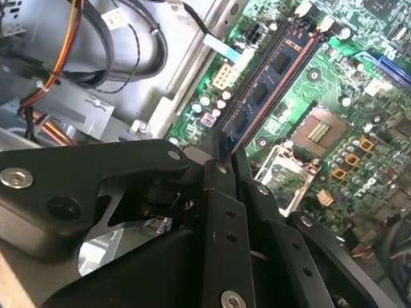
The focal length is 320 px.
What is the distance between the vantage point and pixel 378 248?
28.6cm

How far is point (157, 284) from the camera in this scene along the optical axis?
6.8cm

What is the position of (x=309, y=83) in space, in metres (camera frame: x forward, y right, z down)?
(0.274, 0.090, -0.061)

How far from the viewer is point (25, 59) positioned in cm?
23.7

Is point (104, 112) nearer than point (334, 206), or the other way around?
point (104, 112)

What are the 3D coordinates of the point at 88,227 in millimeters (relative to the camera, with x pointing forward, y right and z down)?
(68, -25, 16)

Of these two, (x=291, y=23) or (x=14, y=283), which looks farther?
(x=291, y=23)

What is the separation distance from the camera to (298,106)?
0.285 meters

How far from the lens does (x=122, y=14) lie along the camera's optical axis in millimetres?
249

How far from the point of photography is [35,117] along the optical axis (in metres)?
0.250

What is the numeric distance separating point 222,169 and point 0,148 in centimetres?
10.4

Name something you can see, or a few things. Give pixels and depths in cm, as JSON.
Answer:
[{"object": "ram", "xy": [270, 74], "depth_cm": 26.5}]

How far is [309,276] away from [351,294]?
0.022 metres

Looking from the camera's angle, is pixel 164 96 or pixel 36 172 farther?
pixel 164 96

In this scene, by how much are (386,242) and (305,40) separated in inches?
7.64

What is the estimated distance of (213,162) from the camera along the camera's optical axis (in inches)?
4.93

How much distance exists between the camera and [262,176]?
0.304 meters

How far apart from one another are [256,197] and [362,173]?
243mm
